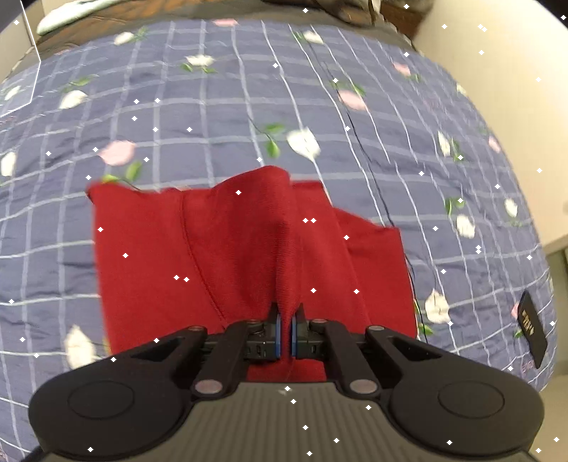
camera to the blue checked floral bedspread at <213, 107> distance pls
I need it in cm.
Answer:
33.2
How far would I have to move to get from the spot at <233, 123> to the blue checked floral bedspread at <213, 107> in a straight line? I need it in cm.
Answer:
4.3
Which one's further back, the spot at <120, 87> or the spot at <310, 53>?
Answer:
spot at <310, 53>
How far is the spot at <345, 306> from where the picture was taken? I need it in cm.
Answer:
25.2
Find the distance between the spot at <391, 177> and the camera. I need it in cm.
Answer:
36.0
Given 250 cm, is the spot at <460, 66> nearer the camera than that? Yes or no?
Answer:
Yes.
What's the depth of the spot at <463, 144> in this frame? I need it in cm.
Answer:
44.1
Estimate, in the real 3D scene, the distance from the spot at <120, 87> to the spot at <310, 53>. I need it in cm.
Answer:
36.7
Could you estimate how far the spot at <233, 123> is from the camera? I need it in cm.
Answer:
33.3
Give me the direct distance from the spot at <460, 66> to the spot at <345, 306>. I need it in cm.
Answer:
169.2
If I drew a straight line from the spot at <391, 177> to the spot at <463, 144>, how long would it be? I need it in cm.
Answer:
26.5
